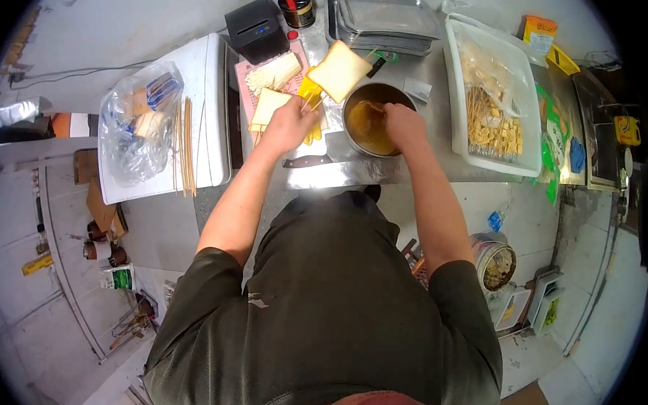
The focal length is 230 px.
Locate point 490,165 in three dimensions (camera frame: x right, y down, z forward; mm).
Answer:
(423, -100, 453)

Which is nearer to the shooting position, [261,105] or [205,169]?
[261,105]

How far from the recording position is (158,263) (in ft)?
5.303

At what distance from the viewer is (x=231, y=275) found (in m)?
0.302

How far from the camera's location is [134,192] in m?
0.603

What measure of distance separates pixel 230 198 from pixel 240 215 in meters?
0.034

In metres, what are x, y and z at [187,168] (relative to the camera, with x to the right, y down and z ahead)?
(-0.409, -0.110, 0.588)

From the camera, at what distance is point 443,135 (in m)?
0.557

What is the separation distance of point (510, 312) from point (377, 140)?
6.832 ft

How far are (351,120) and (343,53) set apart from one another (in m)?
0.237

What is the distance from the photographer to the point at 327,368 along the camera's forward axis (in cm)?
15.6

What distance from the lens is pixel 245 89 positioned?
1.874 ft

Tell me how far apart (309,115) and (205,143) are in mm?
361

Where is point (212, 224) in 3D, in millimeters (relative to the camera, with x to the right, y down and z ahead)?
(-178, 34, 329)

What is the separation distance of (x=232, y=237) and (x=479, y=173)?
0.667m

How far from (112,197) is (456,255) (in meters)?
1.102

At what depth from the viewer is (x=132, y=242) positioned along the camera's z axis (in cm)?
151.7

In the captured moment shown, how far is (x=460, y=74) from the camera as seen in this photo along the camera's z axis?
41.3 cm

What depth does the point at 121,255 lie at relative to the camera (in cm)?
146.4
